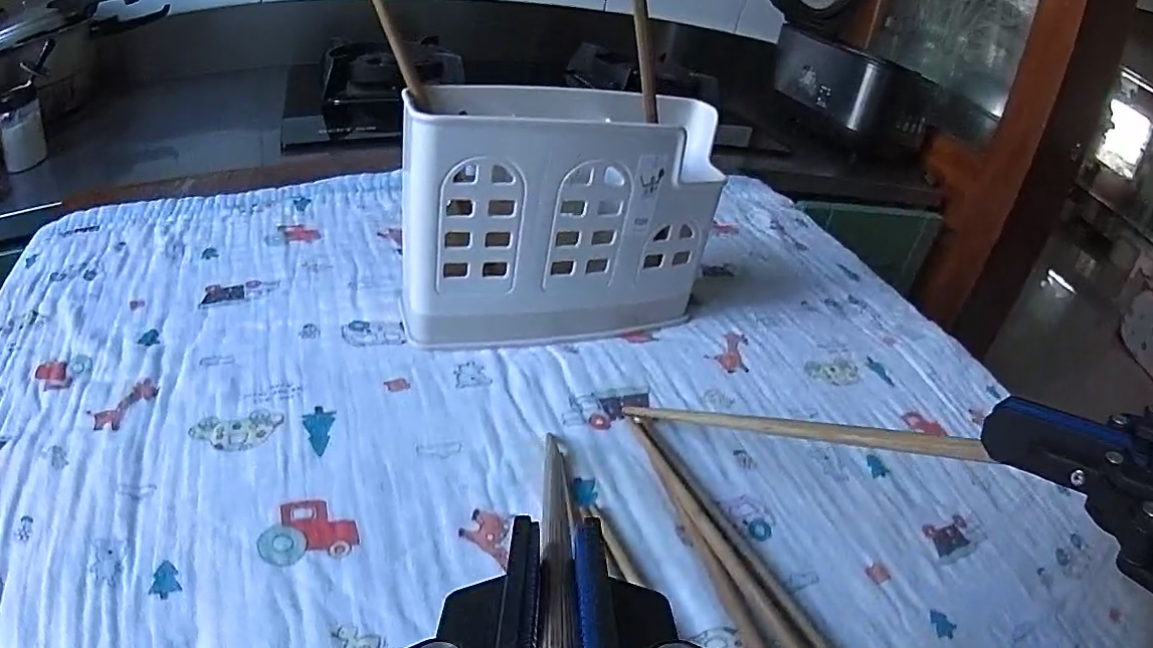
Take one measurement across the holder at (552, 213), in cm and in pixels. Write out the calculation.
True span ≈ 15.6 cm
Opposite edges: (563, 88), (563, 340)
Apparent span = 340 - 88 = 252 px
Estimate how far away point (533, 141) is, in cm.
29.4
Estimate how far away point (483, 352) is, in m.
0.368
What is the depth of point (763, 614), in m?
0.250
